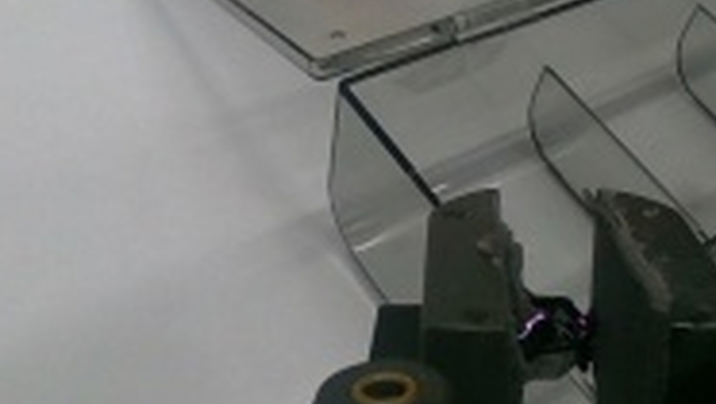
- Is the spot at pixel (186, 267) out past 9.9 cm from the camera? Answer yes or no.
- Yes.
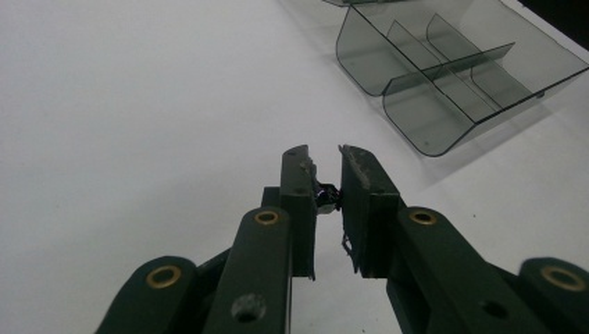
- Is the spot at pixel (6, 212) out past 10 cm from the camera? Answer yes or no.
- Yes.
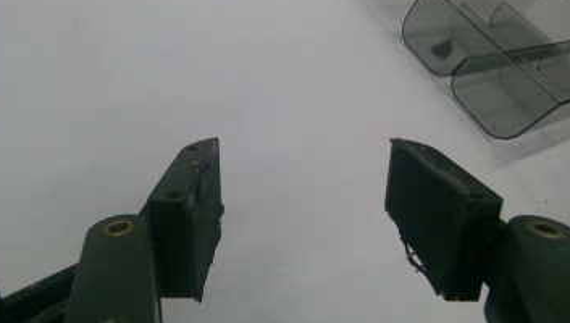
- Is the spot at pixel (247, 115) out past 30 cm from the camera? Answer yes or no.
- No.
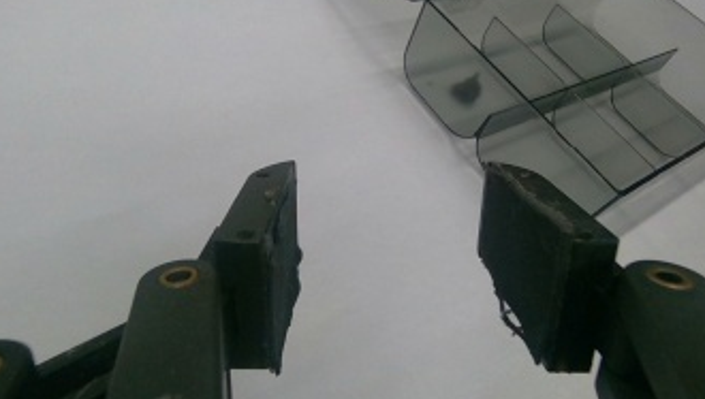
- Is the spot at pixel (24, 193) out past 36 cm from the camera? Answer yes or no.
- No.
